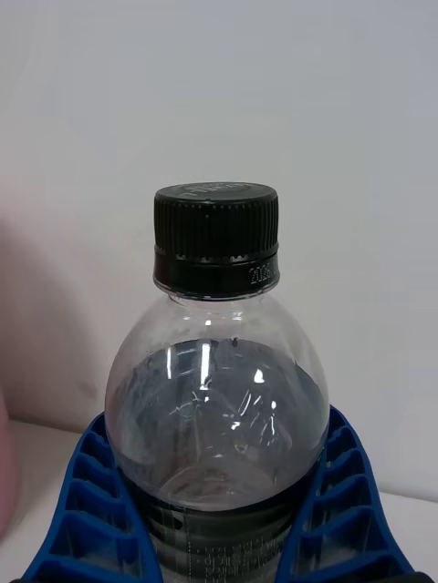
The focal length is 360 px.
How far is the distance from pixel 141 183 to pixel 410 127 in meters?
0.16

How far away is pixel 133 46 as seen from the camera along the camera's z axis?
190mm

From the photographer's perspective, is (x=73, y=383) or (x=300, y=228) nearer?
(x=300, y=228)

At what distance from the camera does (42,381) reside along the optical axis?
31.1 centimetres

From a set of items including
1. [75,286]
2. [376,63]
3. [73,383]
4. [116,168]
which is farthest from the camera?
[73,383]

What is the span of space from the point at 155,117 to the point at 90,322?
0.508 feet

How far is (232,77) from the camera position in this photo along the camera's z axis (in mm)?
192

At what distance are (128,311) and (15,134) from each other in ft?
0.44

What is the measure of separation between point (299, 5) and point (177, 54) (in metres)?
0.07

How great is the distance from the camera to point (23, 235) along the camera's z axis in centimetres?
24.9

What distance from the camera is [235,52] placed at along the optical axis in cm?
18.6

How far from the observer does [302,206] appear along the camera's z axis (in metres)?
0.22

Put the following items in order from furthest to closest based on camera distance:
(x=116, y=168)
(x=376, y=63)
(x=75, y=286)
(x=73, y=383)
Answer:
1. (x=73, y=383)
2. (x=75, y=286)
3. (x=116, y=168)
4. (x=376, y=63)

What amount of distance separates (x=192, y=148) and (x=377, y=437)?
0.850 ft

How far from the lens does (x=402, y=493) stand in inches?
11.93

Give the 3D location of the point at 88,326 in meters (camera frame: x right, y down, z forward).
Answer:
(-0.099, 0.025, 0.279)

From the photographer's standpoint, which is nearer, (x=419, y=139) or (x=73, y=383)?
(x=419, y=139)

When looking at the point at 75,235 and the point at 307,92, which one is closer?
the point at 307,92

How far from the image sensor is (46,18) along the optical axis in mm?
189

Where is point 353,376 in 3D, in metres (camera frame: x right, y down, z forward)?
(0.102, 0.061, 0.265)

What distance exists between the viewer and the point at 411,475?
11.66 inches

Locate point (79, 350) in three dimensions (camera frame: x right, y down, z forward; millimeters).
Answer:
(-110, 45, 290)

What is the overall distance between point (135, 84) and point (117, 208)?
0.07 meters
